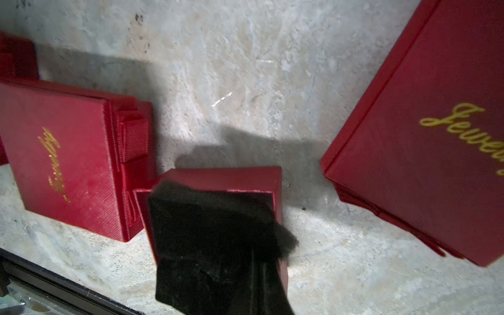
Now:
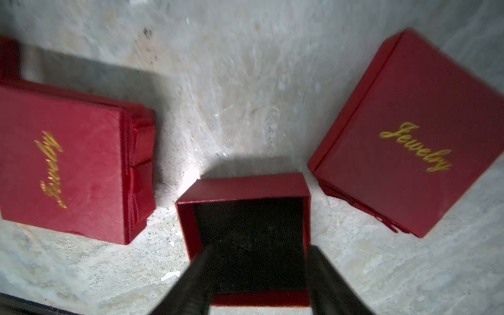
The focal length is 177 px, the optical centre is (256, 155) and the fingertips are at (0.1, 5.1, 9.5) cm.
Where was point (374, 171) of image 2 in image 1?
[411, 173]
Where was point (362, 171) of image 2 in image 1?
[393, 172]
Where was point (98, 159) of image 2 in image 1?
[90, 155]
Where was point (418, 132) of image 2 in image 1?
[482, 118]
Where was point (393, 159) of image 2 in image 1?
[441, 157]
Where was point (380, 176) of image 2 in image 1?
[420, 180]
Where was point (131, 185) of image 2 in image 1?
[124, 183]
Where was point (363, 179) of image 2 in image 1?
[395, 182]
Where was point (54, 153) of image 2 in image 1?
[54, 149]
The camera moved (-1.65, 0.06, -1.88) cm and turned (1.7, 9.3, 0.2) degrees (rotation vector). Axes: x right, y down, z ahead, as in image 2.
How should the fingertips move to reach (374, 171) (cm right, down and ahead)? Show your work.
Same point in image 1: (411, 173)
Lens distortion: small
With the camera's turn undone = (411, 173) rotated by (-1.7, -9.3, -0.2) degrees = (367, 176)
Parallax in x = 367 - 374 = -7 px, too small to triangulate
Depth by eye ≈ 10.7 cm
Right of the camera = (x - centre x) × depth / focal length = (374 - 256) × 10.7 / 177 = 7.1 cm
Down from the camera = (y - centre y) × depth / focal length = (171 - 155) × 10.7 / 177 = 1.0 cm
Offset = (right, down, depth) - fingertips = (7.1, 1.0, 10.7) - (0.1, 5.1, 9.5) = (7.0, -4.1, 1.2) cm
Is that point where the fingertips would close? no
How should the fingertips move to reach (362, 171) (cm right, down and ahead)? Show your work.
Same point in image 1: (393, 172)
Lens distortion: small
With the camera's turn undone = (393, 172) rotated by (-1.7, -9.3, -0.2) degrees = (352, 175)
Parallax in x = 352 - 362 = -10 px
Pixels from centre = 352 - 256 = 96 px
Depth = (focal length × move right - pixels from centre × move ahead) / parallax = (177 × (-1.65) - 96 × (-1.88)) / (-10) = (-292.05 - (-180.48)) / (-10) = -111.57 / (-10) = 11.2 cm
Right of the camera = (x - centre x) × depth / focal length = (362 - 256) × 11.2 / 177 = 6.7 cm
Down from the camera = (y - centre y) × depth / focal length = (171 - 155) × 11.2 / 177 = 1.0 cm
Offset = (right, down, depth) - fingertips = (6.7, 1.0, 11.2) - (0.1, 5.1, 9.5) = (6.6, -4.1, 1.7) cm
Is that point where the fingertips would close? no
